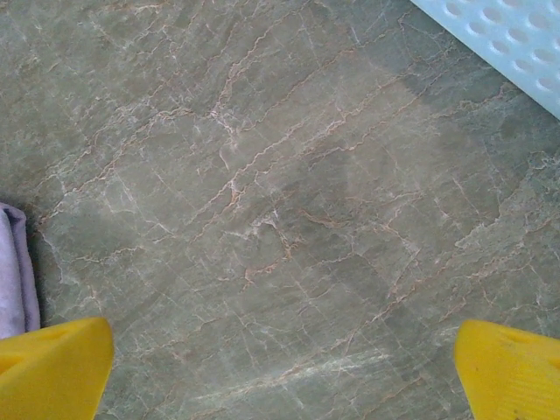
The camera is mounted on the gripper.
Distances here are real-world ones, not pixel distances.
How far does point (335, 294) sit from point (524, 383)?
approximately 5.8in

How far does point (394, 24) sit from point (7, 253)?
approximately 11.0in

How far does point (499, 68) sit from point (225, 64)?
approximately 6.0in

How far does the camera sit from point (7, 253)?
approximately 8.7in

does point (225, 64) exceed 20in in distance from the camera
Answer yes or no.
no

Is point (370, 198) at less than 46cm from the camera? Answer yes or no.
yes

